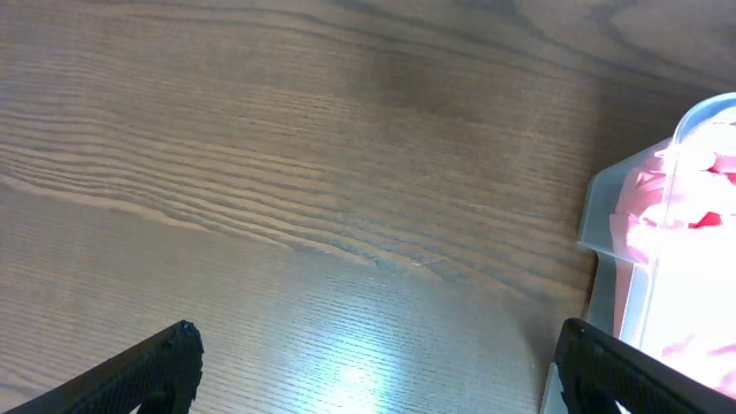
lateral delta fingertips to the pink cloth at 691,326
(in cm) A rough figure will do. Answer: Probably 20 cm to the right.
Tool tip moves 7 cm along its heading. Still short of the pink cloth at 691,326 afterwards? Reply YES or NO. Answer: YES.
